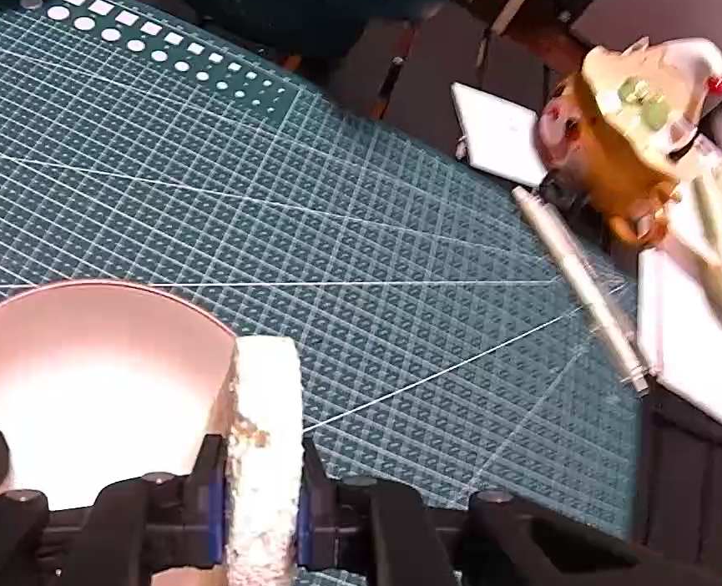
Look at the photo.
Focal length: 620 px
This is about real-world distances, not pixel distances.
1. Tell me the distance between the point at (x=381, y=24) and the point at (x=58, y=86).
23.8 centimetres
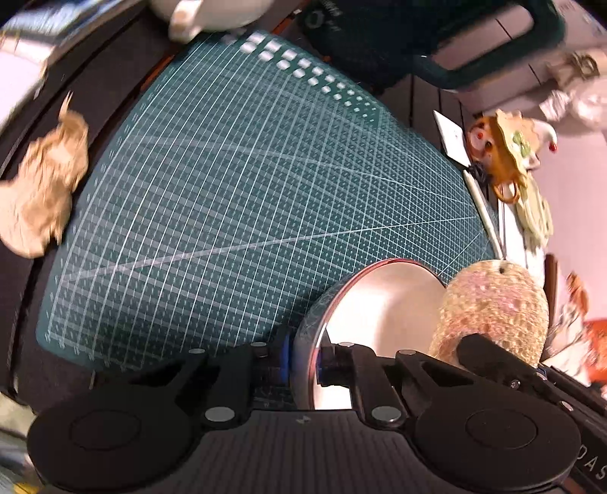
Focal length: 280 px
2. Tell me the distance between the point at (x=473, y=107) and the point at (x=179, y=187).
193.8 centimetres
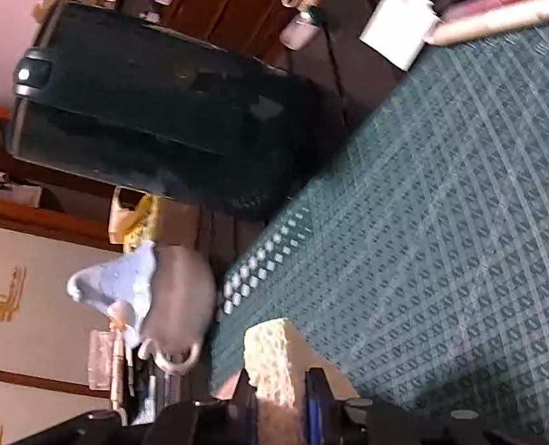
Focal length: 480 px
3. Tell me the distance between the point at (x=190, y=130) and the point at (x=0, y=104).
260.4 centimetres
